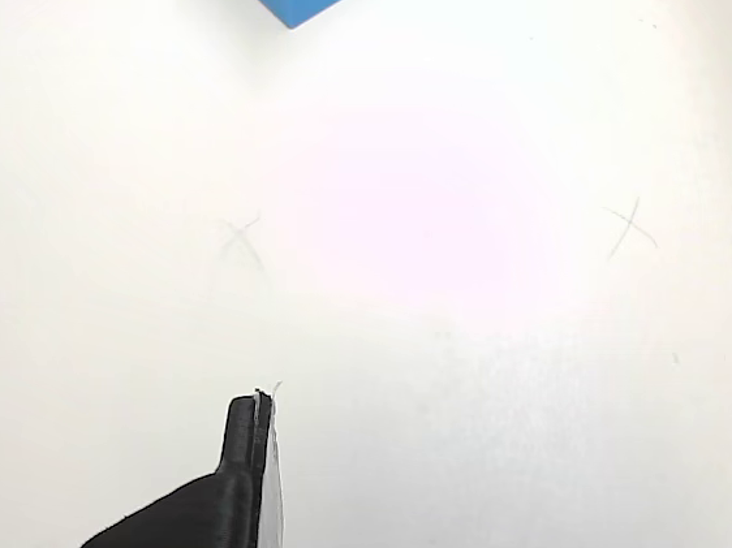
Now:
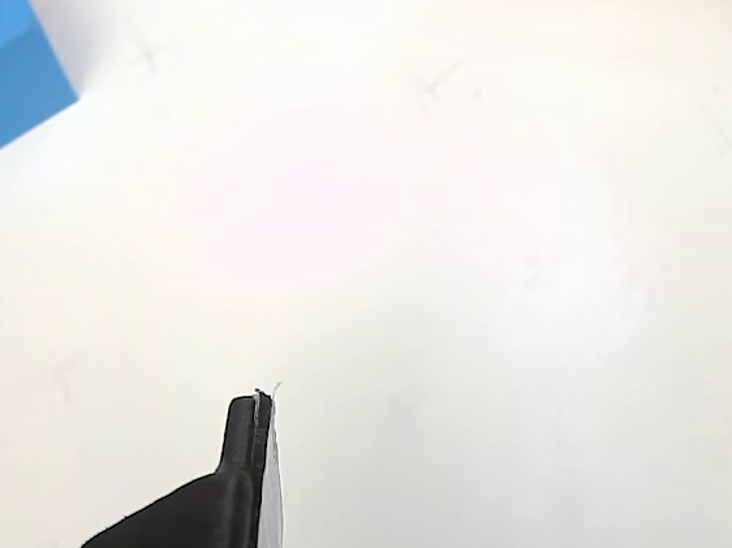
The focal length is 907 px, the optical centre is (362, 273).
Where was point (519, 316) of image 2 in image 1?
[347, 111]
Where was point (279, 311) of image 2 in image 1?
[102, 141]
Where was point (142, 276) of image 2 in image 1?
out of view
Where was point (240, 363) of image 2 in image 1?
[66, 195]
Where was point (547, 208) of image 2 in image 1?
[367, 14]
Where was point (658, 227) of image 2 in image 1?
[488, 17]
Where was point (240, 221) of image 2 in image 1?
[64, 70]
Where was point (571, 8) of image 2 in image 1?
out of view
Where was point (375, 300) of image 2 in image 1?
[197, 115]
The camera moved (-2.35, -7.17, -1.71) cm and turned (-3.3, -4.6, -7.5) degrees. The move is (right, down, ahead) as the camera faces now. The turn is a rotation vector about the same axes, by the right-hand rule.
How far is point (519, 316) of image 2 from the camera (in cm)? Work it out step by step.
Match in image 1: (347, 111)
Lens distortion: small
Corrected for the turn = (347, 111) rotated by (3.3, 4.6, 7.5) degrees = (445, 60)
Shift in y = 60 - 316 = -256 px
Pixels from centre = 60 - 273 = -213 px
Depth = (focal length * move down - pixels from centre * move ahead) / shift = (907 * (-7.17) - (-213) * (-1.71)) / (-256) = (-6503.19 - 364.23) / (-256) = -6867.42 / (-256) = 26.8 cm
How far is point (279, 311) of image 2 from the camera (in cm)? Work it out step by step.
Match in image 1: (102, 141)
Lens distortion: too large to triangulate
Depth: about 26.6 cm
